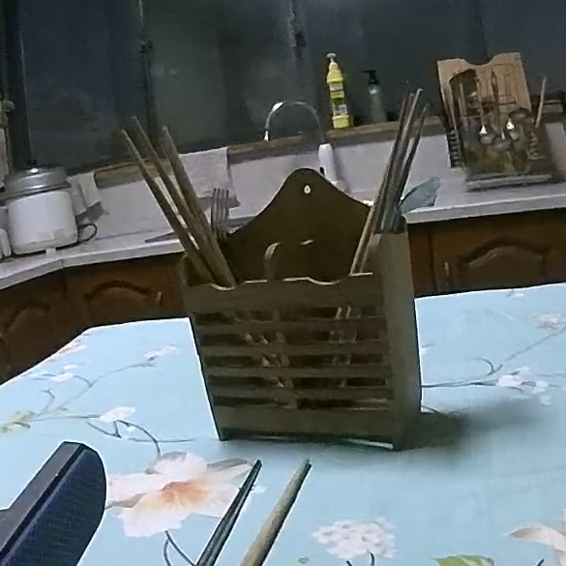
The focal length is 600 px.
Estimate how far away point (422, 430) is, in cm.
39.5
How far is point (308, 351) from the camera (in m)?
0.38
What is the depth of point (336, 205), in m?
0.42
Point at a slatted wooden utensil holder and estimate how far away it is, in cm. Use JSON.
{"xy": [307, 346], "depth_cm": 38.2}
